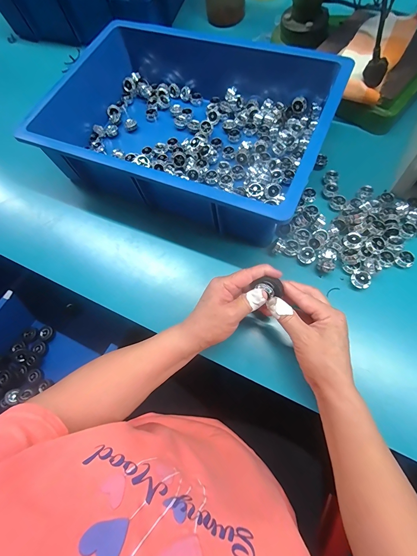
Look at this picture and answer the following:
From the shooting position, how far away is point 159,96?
57.6 centimetres

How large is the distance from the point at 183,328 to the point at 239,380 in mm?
274

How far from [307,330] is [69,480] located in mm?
256

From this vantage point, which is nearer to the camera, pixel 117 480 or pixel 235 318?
pixel 117 480

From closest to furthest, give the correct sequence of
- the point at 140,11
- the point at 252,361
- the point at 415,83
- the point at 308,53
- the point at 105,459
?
the point at 105,459 → the point at 252,361 → the point at 308,53 → the point at 415,83 → the point at 140,11

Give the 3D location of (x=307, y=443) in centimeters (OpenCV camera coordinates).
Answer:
(15.9, 26.7, 43.9)

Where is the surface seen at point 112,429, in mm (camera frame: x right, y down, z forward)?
(-96, 153, 275)

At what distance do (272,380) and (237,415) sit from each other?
20.3 cm

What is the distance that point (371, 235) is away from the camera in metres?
0.403

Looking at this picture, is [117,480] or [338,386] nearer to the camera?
[117,480]

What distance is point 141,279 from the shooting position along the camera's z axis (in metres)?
0.434

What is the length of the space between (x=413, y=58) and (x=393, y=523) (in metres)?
0.703

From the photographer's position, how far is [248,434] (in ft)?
1.631

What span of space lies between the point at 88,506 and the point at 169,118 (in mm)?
620

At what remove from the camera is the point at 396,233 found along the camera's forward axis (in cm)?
41.0

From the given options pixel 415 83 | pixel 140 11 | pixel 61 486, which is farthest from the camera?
pixel 140 11

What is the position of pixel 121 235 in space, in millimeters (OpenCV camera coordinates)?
(-151, -75, 474)

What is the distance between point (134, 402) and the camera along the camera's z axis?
342 millimetres

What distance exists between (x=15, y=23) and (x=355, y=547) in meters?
1.243

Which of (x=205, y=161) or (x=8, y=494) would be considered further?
(x=205, y=161)

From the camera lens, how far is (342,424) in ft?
0.946

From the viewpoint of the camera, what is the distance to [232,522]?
22.1cm

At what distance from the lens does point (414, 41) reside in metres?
0.504
